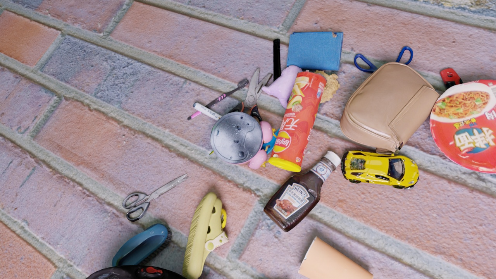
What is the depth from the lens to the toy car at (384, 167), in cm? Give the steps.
Edge pixels: (340, 164), (419, 174)
Physical span parallel to the image plane: about 16.4 cm
Apparent span = sqrt((419 - 340)^2 + (174 - 164)^2) = 80 px
Focal length: about 360 px
Depth = focal length * physical span / apparent span = 360 * 16.4 / 80 = 73.8 cm
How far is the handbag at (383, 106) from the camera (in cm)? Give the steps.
Edge pixels: (415, 70), (355, 142)
Physical span parallel to the image plane: about 19.7 cm
Apparent span = sqrt((415 - 355)^2 + (142 - 70)^2) = 94 px
Depth = focal length * physical span / apparent span = 360 * 19.7 / 94 = 75.4 cm
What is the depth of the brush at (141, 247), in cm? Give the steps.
Edge pixels: (112, 266), (167, 226)
Physical span parallel to the image plane: about 14.8 cm
Apparent span = sqrt((167 - 112)^2 + (266 - 226)^2) = 68 px
Depth = focal length * physical span / apparent span = 360 * 14.8 / 68 = 78.4 cm
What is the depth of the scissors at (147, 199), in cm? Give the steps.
Edge pixels: (130, 221), (186, 173)
Physical span parallel to the image plane: about 17.6 cm
Apparent span = sqrt((186 - 130)^2 + (221 - 173)^2) = 74 px
Depth = focal length * physical span / apparent span = 360 * 17.6 / 74 = 85.6 cm
